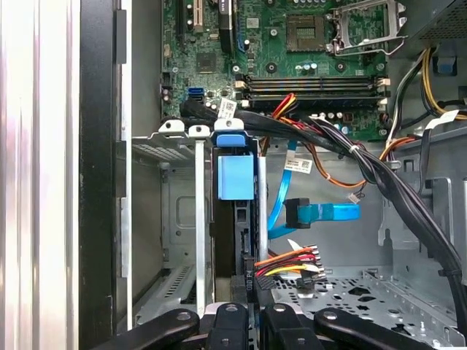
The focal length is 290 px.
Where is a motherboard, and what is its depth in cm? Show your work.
Location: (250, 52)
Opposite edges: (163, 70), (385, 70)
Size in pixels = 385 - 163 = 222 px
Physical size ≈ 24.5 cm
Distance from the camera = focal length × physical size / size in pixels = 290 × 24.5 / 222 = 32.0 cm
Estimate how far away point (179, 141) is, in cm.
19.7
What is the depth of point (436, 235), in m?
0.20
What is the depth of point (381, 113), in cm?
30.9
